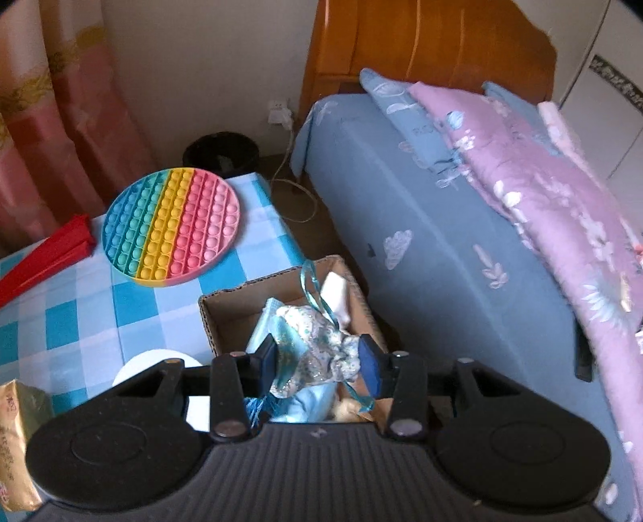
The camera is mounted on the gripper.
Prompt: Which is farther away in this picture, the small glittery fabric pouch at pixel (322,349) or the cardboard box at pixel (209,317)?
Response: The cardboard box.

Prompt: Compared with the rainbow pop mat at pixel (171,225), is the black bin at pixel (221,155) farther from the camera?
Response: Yes.

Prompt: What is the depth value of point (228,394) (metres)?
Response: Roughly 0.073 metres.

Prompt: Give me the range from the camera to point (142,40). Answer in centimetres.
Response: Roughly 58.4 centimetres.

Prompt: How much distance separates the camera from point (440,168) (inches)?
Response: Roughly 29.1 inches.

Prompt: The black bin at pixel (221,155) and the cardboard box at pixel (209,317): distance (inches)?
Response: Roughly 35.8 inches.

